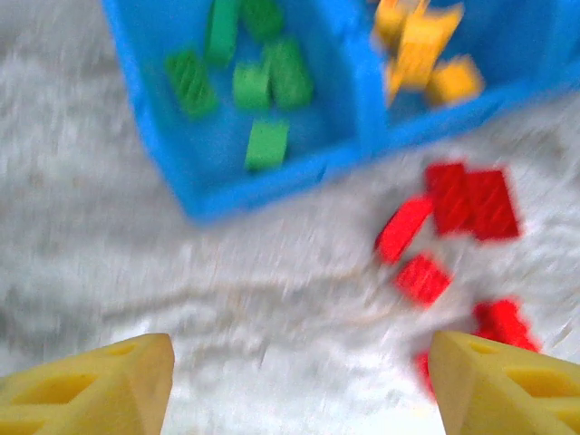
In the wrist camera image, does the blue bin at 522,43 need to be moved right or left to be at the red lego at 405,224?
left
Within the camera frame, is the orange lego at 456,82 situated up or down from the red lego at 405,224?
up
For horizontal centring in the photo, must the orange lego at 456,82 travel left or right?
left
